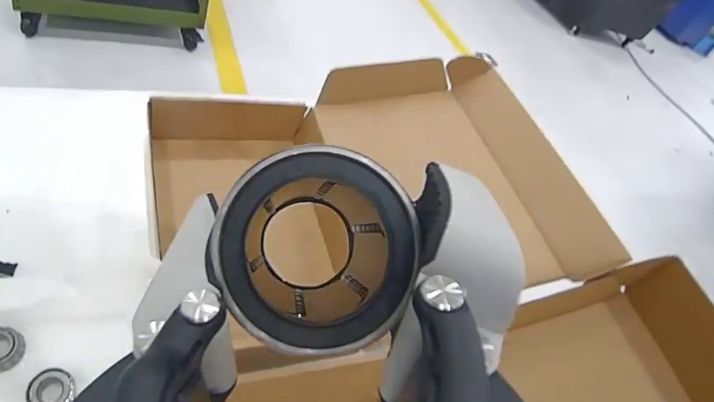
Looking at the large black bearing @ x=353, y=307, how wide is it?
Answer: I'd say 4.9 cm.
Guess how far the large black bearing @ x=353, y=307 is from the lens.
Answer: Its depth is about 10.4 cm.
